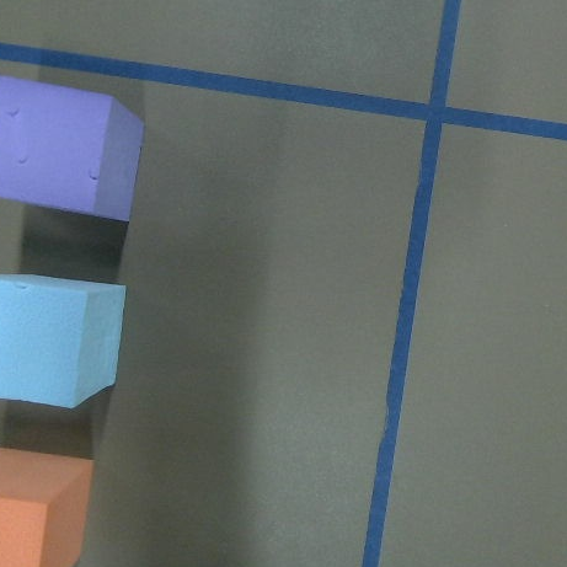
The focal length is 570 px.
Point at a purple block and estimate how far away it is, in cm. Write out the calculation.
Location: (60, 146)
Edges: (50, 206), (71, 88)
Size in pixels = √((71 − 50)² + (206 − 88)²) = 120 px
True size ≈ 5.9 cm
Distance = focal length × true size ÷ size in pixels = 570 × 5.9 ÷ 120 = 28.0 cm
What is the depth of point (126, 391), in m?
0.348
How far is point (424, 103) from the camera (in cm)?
34.9
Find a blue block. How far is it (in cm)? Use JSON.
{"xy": [43, 333], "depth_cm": 27.9}
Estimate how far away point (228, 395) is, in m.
0.351
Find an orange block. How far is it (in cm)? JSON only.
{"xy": [9, 512], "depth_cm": 27.7}
